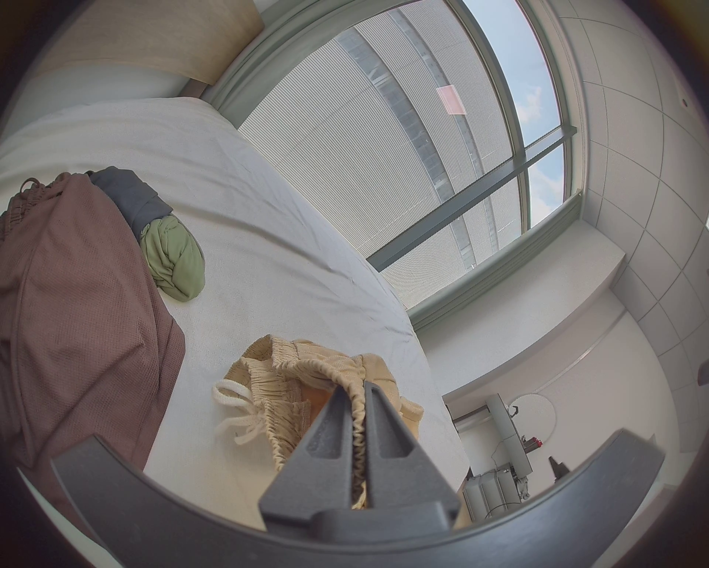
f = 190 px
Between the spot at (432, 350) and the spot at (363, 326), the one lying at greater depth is the spot at (432, 350).
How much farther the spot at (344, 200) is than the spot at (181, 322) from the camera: 102.8 centimetres.
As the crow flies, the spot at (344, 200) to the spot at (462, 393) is 234.3 centimetres.
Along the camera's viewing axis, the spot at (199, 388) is 17.8 centimetres out.
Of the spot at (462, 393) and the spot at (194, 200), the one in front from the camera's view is the spot at (194, 200).
